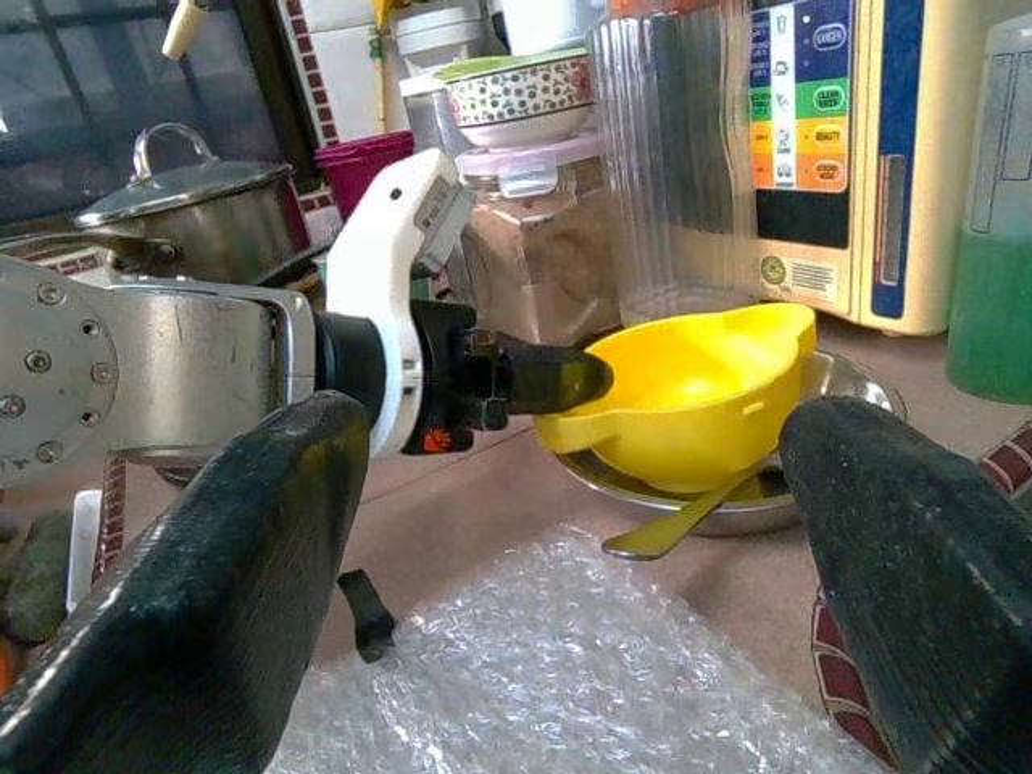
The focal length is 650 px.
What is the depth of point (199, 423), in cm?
18.4
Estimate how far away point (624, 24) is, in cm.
35.4
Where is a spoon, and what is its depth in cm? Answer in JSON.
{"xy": [647, 544], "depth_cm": 21.0}
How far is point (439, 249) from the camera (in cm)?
24.9
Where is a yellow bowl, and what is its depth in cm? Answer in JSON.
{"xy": [732, 366], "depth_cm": 32.9}
